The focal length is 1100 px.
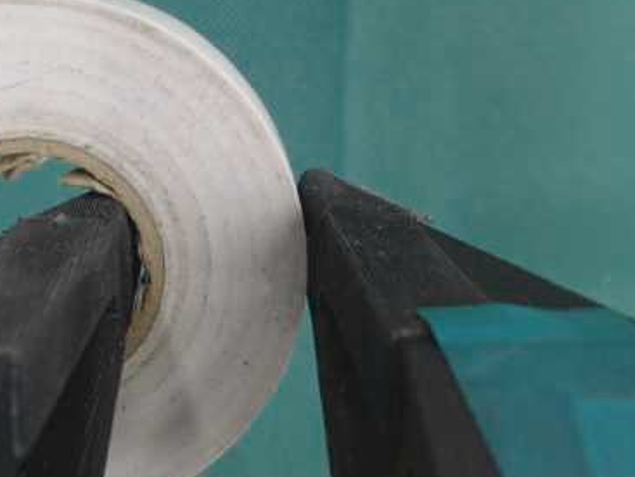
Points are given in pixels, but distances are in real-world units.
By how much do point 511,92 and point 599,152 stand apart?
0.026 m

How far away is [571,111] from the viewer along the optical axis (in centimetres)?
26.8

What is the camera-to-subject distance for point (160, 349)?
0.139 metres

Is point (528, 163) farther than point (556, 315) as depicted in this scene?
Yes

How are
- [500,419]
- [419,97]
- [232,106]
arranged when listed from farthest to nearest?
1. [419,97]
2. [232,106]
3. [500,419]

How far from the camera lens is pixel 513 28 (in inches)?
10.35

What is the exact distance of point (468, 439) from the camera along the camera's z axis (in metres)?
0.079

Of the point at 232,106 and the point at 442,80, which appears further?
the point at 442,80

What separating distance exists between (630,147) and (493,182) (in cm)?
3.4

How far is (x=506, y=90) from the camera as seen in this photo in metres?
0.265

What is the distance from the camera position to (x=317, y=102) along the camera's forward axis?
0.848ft

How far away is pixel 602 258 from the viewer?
274 millimetres

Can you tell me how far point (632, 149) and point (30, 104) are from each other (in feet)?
0.599

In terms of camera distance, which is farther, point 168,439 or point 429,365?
point 168,439

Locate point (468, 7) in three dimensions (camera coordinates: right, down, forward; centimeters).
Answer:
(3.5, -5.4, 26.1)

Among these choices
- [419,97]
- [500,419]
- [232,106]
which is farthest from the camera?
[419,97]

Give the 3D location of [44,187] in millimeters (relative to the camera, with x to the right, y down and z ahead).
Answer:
(-63, -12, 251)

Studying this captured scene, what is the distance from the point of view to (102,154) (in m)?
0.128

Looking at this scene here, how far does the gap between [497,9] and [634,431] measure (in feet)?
0.645

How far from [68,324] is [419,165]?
176 millimetres

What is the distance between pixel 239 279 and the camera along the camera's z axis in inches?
5.39

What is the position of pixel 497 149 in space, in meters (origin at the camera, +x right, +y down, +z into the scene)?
(0.043, -0.021, 0.267)
